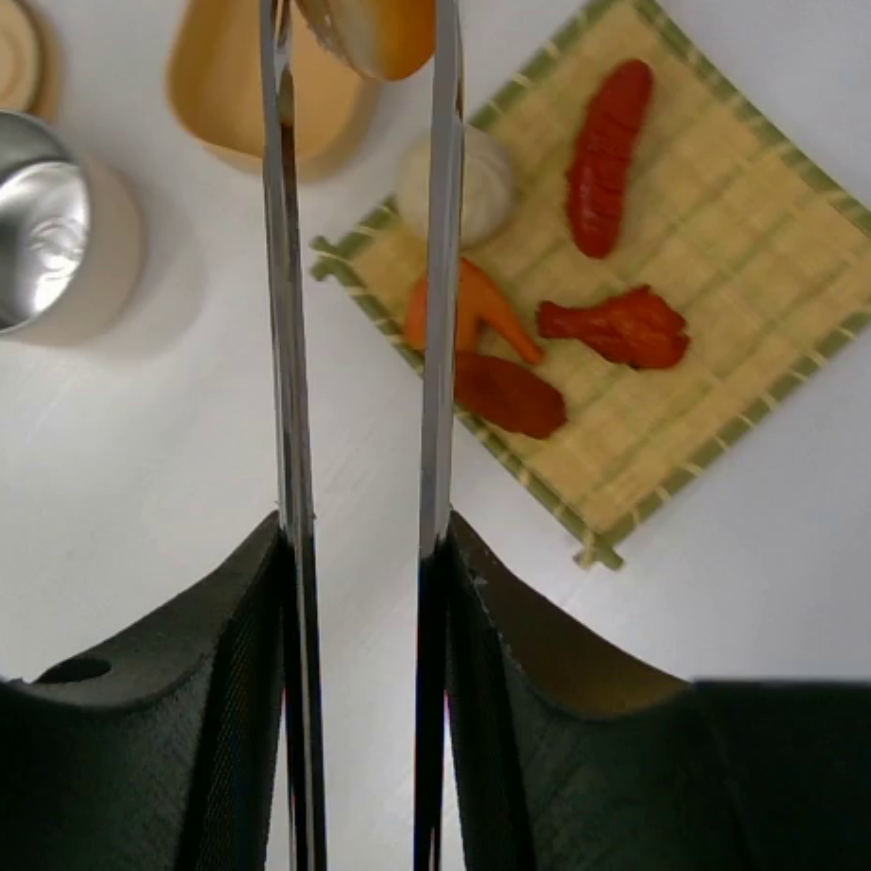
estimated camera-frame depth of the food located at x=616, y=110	13.9 inches
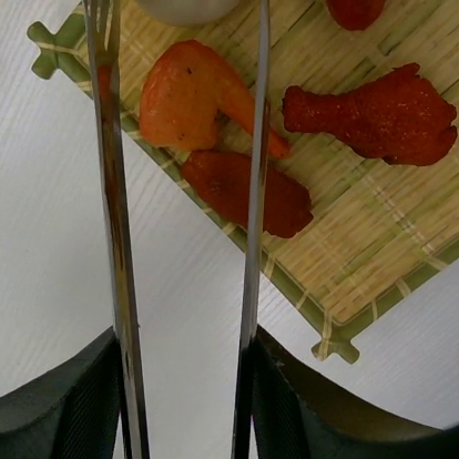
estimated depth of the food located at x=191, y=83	7.4 inches
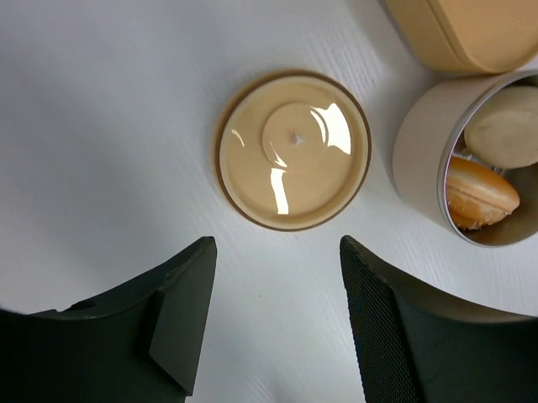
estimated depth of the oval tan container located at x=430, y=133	8.3 inches
